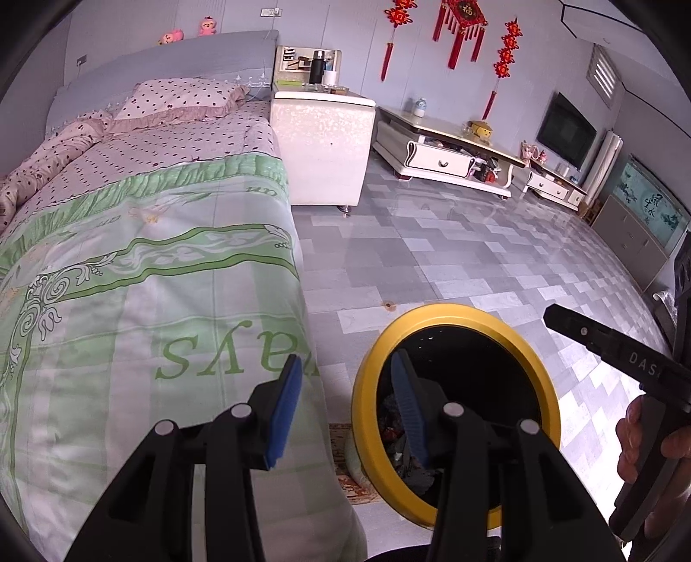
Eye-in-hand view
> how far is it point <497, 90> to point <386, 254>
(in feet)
8.2
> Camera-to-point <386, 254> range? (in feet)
3.8
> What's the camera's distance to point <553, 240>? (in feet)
6.1
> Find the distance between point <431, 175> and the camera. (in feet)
5.9
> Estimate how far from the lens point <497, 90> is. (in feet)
5.9
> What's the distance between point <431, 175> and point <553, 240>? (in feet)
4.4
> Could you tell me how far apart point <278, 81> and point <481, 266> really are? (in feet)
5.6
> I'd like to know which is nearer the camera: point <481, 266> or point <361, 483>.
point <361, 483>
